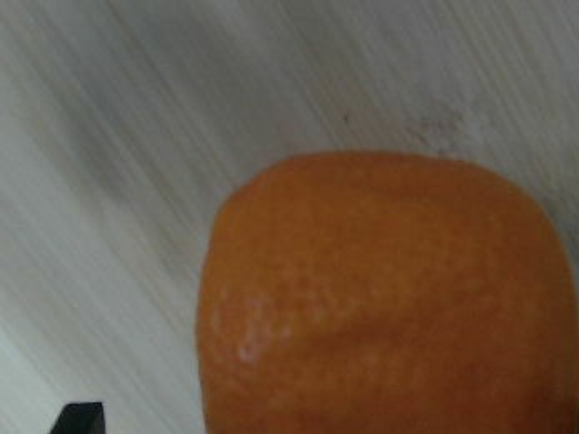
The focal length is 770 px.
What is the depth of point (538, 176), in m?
0.168
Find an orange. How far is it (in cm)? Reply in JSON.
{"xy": [387, 314], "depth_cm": 13.1}
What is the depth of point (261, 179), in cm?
16.2
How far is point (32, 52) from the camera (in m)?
0.168
